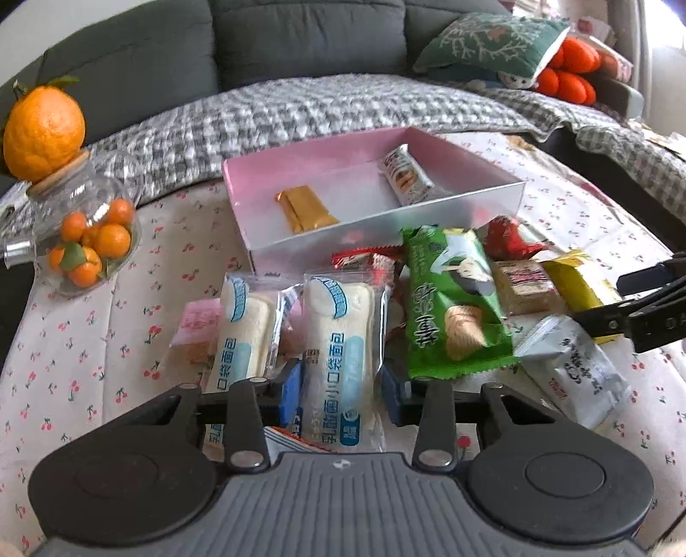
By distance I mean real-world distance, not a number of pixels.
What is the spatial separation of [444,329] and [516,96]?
0.725 metres

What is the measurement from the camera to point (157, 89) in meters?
0.616

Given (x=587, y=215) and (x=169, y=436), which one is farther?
(x=587, y=215)

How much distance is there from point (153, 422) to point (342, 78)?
0.880m

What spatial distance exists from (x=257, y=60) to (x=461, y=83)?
55.2 cm

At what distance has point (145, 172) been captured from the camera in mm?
334

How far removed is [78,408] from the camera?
0.528 feet

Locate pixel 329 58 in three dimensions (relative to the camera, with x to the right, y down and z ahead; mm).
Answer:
(-29, -632, 702)

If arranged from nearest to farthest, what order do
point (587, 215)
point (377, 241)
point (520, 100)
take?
point (377, 241) < point (587, 215) < point (520, 100)

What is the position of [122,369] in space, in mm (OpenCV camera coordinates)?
(-157, 57, 187)

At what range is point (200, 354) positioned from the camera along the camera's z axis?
0.591 ft

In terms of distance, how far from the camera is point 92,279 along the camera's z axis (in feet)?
0.818

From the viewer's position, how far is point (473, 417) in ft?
0.294

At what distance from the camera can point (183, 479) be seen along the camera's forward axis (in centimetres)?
4.9

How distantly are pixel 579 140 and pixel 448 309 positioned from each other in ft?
2.308

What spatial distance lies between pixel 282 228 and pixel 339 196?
0.253 ft

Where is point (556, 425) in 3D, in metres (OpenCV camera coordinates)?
(0.055, 0.034, 0.062)

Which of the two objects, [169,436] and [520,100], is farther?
[520,100]

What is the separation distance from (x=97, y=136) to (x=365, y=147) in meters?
0.758

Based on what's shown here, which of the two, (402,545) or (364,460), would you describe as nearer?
(402,545)

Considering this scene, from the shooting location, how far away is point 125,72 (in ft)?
1.832

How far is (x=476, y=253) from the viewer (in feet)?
0.591

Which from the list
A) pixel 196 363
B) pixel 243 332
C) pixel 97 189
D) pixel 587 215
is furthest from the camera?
pixel 587 215
